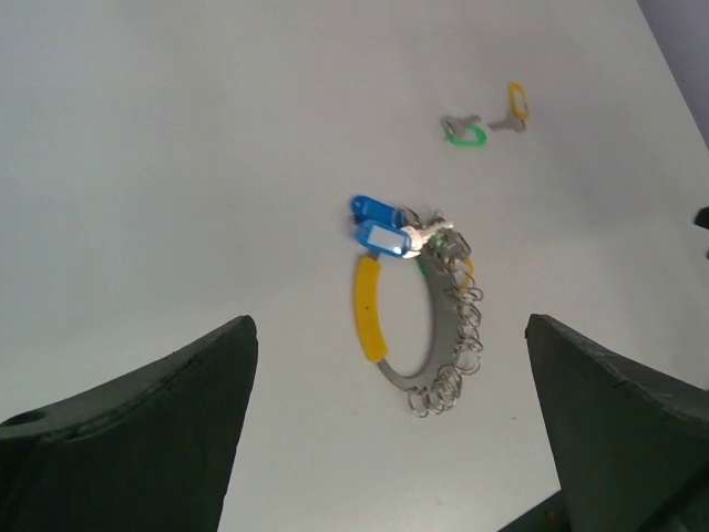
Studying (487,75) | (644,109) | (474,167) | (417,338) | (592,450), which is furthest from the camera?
(644,109)

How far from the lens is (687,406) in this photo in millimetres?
73

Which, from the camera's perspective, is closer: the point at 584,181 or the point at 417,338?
the point at 417,338

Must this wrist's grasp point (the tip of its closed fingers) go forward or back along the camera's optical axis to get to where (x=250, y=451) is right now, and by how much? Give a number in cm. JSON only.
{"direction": "forward", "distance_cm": 15.8}

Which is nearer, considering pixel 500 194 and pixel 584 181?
pixel 500 194

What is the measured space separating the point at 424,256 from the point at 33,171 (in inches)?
10.89

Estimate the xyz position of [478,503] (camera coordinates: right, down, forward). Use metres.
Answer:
(0.094, 0.180, 0.352)

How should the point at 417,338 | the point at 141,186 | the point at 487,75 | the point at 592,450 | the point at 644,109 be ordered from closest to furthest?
the point at 592,450 → the point at 141,186 → the point at 417,338 → the point at 487,75 → the point at 644,109

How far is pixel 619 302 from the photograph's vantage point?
48.1 cm

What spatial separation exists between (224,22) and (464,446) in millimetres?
390

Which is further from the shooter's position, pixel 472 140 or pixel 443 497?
pixel 472 140

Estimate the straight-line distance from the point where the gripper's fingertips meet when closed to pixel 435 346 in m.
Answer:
0.242

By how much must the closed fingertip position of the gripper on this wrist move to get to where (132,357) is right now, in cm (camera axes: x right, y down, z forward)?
(-14.5, 3.7, 15.1)

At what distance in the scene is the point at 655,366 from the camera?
0.472m

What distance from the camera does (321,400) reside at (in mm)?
334

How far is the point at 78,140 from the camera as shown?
32.9cm

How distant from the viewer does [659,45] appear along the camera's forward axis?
73.2 cm

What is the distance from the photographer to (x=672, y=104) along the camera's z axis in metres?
0.649

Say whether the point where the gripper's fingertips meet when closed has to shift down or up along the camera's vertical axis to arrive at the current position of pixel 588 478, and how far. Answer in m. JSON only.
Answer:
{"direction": "down", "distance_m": 0.028}

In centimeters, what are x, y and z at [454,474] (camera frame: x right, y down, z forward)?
(7.6, 15.7, 35.3)

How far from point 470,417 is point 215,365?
0.985 feet

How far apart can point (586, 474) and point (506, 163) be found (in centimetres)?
41.9

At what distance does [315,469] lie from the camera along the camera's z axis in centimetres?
31.8

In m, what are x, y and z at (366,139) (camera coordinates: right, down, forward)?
(0.011, -0.110, 0.418)

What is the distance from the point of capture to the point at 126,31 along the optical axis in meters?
0.366

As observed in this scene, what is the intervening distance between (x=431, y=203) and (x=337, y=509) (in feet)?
0.836

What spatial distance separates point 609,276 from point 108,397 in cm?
50.8
